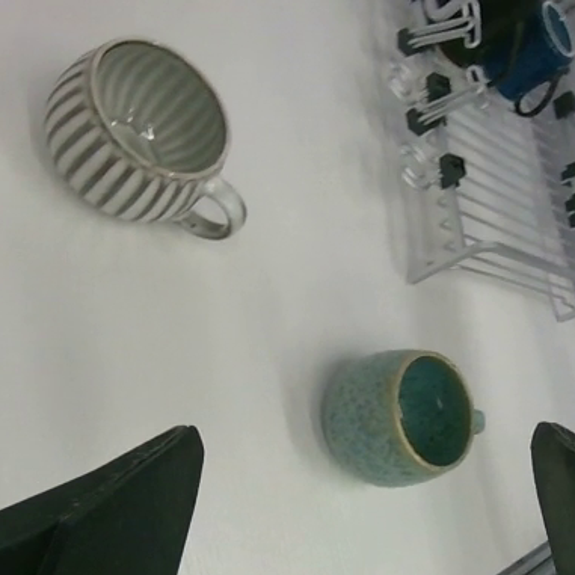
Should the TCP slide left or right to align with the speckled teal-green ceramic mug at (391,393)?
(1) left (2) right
(2) right
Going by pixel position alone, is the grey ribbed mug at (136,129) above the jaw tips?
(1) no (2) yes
(2) yes
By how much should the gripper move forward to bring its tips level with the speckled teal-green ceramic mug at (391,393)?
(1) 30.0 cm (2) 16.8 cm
(2) 16.8 cm
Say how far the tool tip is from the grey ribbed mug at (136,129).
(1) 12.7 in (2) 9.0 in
(1) 12.7 in
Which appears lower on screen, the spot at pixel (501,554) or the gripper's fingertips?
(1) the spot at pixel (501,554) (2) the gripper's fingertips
(1) the spot at pixel (501,554)
